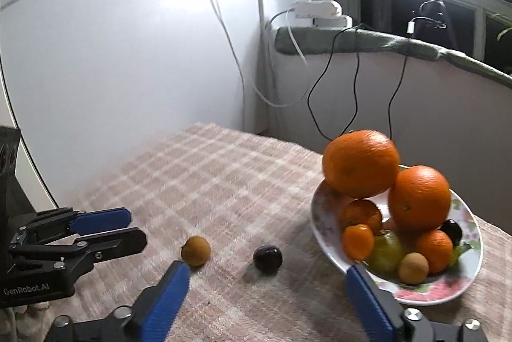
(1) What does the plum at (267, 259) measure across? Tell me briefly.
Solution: 2.5 cm or so.
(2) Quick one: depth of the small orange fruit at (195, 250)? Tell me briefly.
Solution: That's 19.5 cm.
